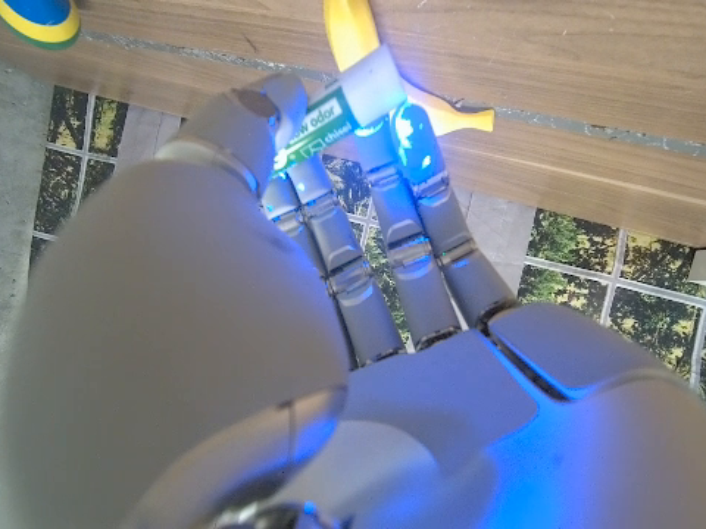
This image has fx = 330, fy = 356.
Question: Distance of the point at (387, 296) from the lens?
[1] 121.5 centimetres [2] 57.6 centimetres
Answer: 2

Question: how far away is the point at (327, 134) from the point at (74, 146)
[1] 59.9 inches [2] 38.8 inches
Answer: 2

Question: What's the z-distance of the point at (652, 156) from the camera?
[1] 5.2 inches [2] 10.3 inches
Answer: 2

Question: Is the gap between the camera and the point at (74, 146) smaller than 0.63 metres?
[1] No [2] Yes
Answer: 1

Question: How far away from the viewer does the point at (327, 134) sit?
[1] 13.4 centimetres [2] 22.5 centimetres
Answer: 1

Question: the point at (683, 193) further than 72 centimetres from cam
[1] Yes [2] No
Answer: 2

